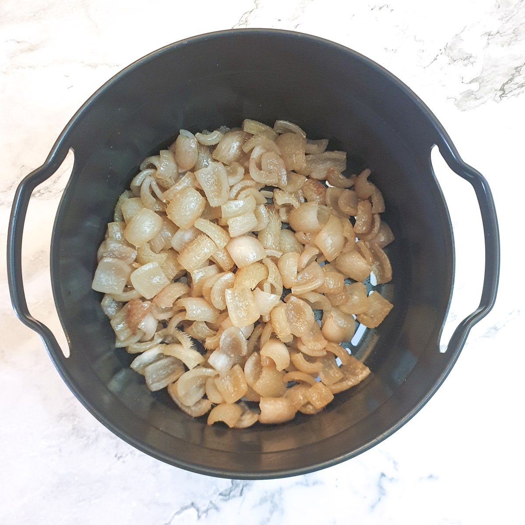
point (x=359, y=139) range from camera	324 millimeters
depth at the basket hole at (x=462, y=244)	333 millimeters
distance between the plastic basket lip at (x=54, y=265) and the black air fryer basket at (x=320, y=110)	158 millimeters
